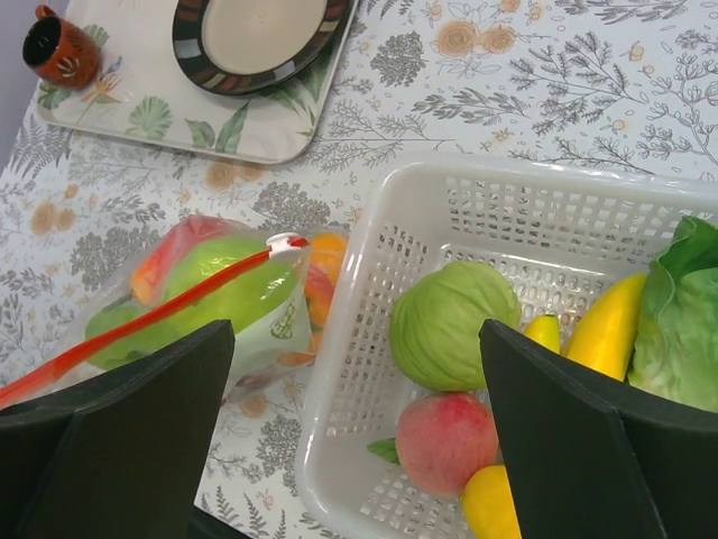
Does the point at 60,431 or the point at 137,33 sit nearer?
the point at 60,431

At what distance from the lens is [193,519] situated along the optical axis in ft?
1.422

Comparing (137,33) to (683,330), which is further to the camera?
(137,33)

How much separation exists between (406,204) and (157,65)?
1.392 feet

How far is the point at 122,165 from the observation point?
0.553 m

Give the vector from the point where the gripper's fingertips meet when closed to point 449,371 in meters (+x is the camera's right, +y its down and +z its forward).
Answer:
(0.060, 0.044, 0.139)

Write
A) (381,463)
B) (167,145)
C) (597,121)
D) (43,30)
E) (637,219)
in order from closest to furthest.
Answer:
1. (637,219)
2. (381,463)
3. (597,121)
4. (167,145)
5. (43,30)

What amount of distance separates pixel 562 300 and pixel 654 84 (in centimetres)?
20.2

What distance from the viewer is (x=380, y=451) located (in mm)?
351

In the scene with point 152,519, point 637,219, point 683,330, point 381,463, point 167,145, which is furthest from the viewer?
point 167,145

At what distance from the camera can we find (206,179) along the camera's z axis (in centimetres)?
50.5

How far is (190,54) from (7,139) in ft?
1.210

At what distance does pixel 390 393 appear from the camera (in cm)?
37.7

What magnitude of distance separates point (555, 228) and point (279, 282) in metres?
0.208

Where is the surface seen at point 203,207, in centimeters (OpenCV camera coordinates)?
(-17.7, -7.6, 50.0)

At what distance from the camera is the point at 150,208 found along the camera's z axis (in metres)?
0.525

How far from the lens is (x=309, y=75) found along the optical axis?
0.479 meters

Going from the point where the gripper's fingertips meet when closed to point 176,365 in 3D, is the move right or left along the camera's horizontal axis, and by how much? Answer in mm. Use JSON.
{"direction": "left", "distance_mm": 42}

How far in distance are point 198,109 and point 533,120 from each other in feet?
1.231

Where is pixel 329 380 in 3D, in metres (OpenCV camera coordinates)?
(-0.021, 0.073, 0.304)

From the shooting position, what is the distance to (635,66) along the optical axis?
378mm

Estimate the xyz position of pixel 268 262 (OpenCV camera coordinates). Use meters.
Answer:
(-0.052, -0.007, 0.253)

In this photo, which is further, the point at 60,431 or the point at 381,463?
the point at 381,463

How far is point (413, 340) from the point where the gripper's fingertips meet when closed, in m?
0.157

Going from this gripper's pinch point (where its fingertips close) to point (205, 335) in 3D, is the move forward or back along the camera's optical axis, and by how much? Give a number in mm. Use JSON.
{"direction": "back", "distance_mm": 23}

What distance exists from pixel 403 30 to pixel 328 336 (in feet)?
1.114

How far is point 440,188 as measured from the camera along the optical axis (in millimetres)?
328
